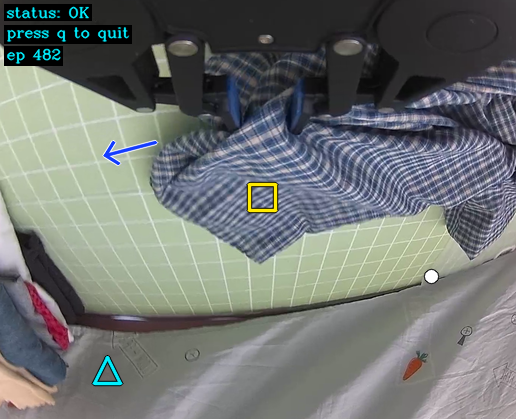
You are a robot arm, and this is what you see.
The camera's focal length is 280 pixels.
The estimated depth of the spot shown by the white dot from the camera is 526 mm.
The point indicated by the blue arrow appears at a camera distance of 252 mm.
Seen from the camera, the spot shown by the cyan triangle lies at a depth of 414 mm.
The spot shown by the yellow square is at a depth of 262 mm.
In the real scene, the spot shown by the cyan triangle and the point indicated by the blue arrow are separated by 415 mm, point to point.
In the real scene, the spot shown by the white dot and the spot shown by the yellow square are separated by 487 mm, point to point.
